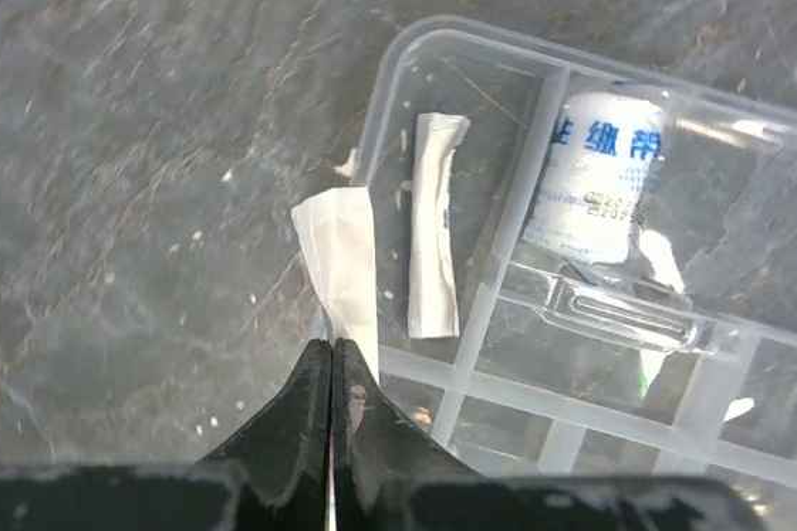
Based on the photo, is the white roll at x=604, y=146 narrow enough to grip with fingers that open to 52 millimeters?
Yep
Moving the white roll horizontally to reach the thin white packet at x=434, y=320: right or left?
Left
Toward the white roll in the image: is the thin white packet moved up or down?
Up
